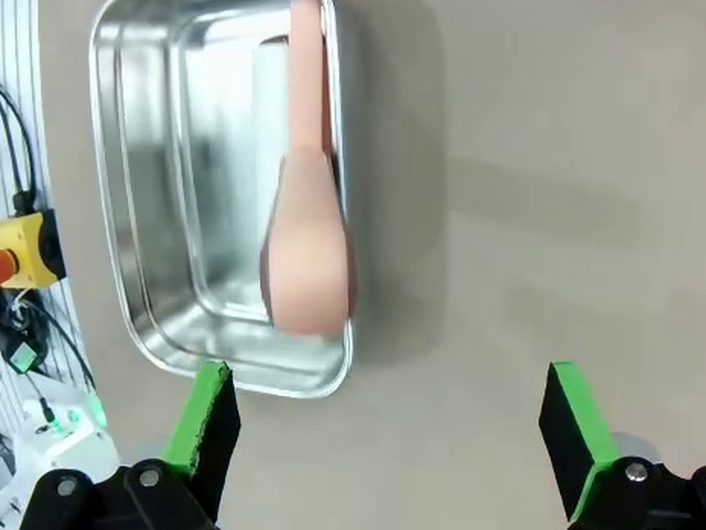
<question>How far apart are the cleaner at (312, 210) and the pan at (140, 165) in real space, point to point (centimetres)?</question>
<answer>13.1 cm</answer>
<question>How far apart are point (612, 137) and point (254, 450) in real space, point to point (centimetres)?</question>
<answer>28.0 cm</answer>
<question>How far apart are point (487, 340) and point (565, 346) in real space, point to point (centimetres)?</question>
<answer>3.8 cm</answer>
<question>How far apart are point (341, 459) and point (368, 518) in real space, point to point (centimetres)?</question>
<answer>5.0 cm</answer>
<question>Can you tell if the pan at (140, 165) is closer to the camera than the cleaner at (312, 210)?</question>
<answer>no</answer>
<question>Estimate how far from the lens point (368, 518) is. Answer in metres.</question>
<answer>0.330 m</answer>
